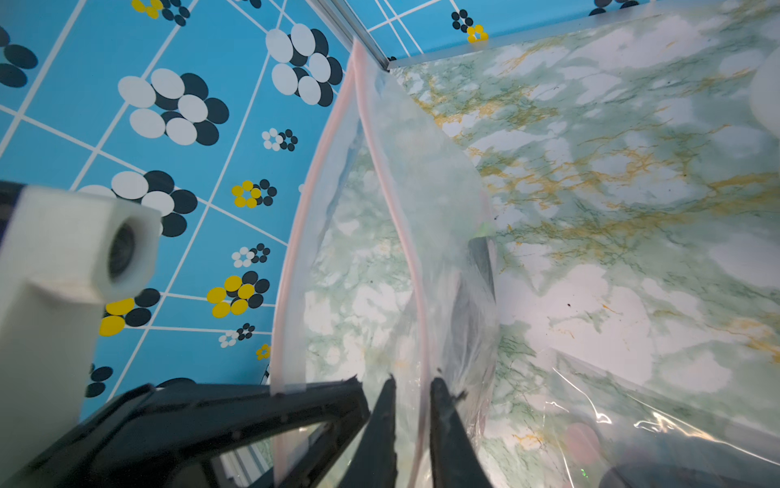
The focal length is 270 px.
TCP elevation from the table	23.0 cm.
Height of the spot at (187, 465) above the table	27.1 cm.
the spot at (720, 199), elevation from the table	0.0 cm.
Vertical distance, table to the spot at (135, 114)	28.5 cm.
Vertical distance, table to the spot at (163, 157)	24.3 cm.
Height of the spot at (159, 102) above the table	27.0 cm.
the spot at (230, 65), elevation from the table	22.1 cm.
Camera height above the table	32.1 cm.
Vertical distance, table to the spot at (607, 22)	0.0 cm.
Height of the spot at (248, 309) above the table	3.9 cm.
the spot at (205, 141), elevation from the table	20.7 cm.
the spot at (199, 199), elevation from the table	18.2 cm.
